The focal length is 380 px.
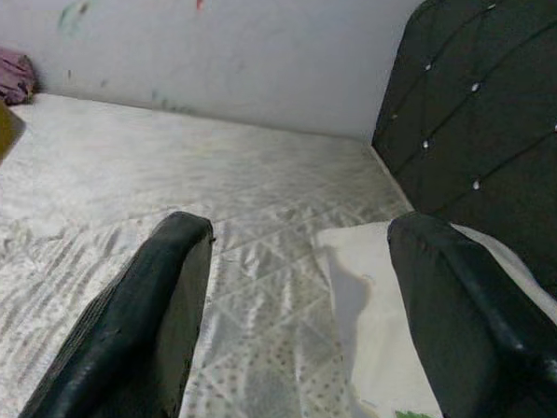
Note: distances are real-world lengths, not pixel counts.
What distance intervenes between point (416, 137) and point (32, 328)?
982mm

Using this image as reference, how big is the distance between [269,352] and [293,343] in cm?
4.3

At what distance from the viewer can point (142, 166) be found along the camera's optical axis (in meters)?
0.996

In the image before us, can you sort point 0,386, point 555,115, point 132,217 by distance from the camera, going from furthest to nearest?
point 132,217
point 555,115
point 0,386

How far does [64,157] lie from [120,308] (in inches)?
41.93

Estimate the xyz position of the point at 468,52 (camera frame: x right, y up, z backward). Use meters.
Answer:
(0.439, 0.361, -0.878)

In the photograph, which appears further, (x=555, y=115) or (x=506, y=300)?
(x=555, y=115)

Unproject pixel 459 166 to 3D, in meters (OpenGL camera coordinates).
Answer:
(0.405, 0.095, -0.858)

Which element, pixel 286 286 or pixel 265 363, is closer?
pixel 265 363

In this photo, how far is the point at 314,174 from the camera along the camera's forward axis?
1.121m

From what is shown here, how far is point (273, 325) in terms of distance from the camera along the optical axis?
0.624 metres

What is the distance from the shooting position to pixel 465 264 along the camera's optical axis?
2.89 inches

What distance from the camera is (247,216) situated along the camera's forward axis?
876 mm

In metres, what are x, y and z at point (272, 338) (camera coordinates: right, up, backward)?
(-0.009, -0.202, -0.602)

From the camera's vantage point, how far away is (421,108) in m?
1.070

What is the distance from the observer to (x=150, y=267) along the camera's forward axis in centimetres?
7.1

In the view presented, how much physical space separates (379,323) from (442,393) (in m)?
0.451

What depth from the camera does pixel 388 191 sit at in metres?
1.102

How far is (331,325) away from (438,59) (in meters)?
0.771

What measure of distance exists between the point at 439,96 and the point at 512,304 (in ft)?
3.383

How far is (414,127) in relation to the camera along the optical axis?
1093 mm

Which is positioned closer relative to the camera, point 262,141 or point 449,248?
point 449,248

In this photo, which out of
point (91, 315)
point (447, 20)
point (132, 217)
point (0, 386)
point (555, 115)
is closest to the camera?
point (91, 315)
